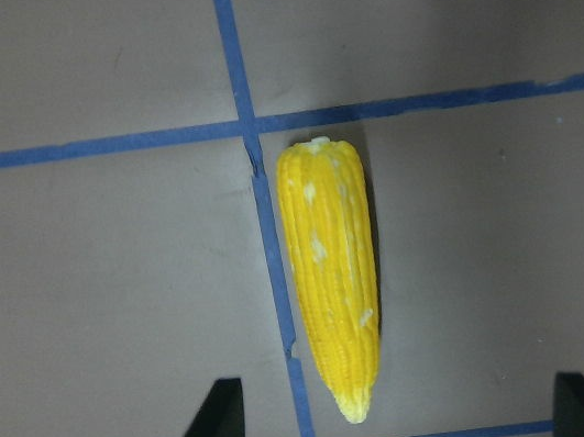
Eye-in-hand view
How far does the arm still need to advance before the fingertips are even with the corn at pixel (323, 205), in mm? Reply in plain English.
To be level with the corn at pixel (323, 205), the gripper must still advance 123 mm.
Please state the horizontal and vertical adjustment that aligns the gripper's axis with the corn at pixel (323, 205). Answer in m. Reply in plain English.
The alignment correction needed for the corn at pixel (323, 205) in the end effector's frame is 0.030 m left and 0.043 m up.
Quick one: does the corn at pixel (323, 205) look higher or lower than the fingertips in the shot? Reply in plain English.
In the shot, the corn at pixel (323, 205) appears higher than the fingertips.
